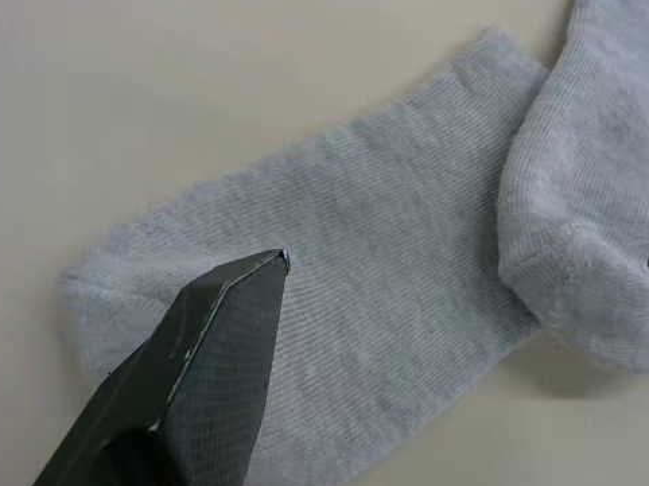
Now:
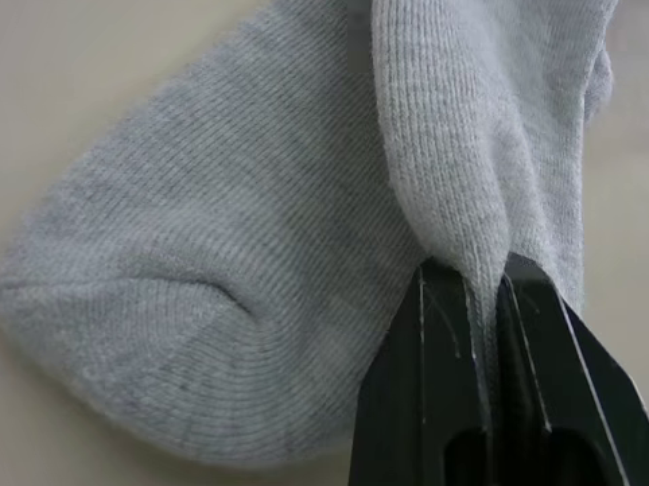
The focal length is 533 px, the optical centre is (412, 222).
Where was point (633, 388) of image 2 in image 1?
on the gripper
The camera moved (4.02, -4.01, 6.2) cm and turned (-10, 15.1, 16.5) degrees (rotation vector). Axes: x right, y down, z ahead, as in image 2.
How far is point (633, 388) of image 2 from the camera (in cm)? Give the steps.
Match in image 1: it moves with the camera, so can't triangulate
Depth ≈ 6.4 cm
